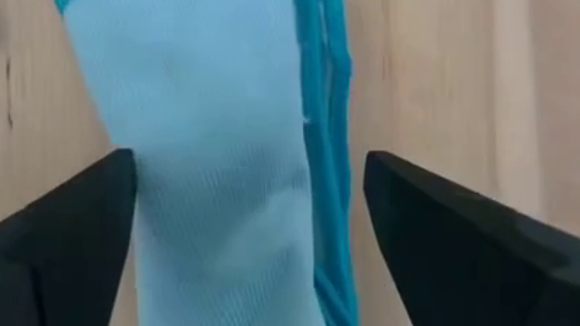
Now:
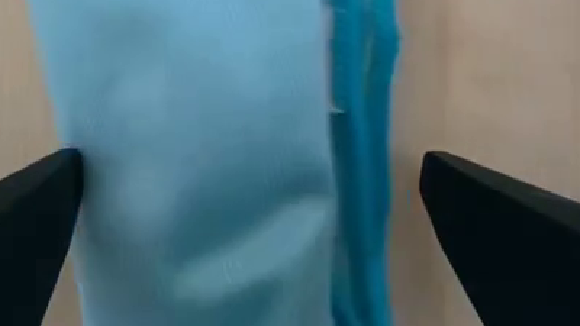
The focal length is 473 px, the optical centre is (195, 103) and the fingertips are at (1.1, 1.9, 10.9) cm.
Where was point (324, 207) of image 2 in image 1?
[301, 200]
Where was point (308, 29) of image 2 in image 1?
[287, 60]
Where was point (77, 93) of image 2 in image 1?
[119, 112]
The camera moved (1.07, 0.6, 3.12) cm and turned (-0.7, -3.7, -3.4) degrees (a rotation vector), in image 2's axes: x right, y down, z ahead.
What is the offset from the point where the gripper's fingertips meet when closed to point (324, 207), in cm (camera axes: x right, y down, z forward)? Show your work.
In image 1: (301, 200)
Lens distortion: small
Without the rotation = (301, 200) rotated by (0.7, 3.7, 3.4) degrees = (327, 203)
Parallax in y = 203 − 207 = -4 px, too small to triangulate
Depth by eye ≈ 10.0 cm
Right of the camera = (x − centre x) × depth / focal length = (324 − 195) × 10.0 / 473 = 2.7 cm
Down from the camera = (y − centre y) × depth / focal length = (207 − 103) × 10.0 / 473 = 2.2 cm
From the fingertips = (right, down, depth) − fingertips = (2.7, 2.2, 10.0) − (1.1, 1.9, 10.9) = (1.6, 0.3, -0.9) cm
Between the fingers? yes
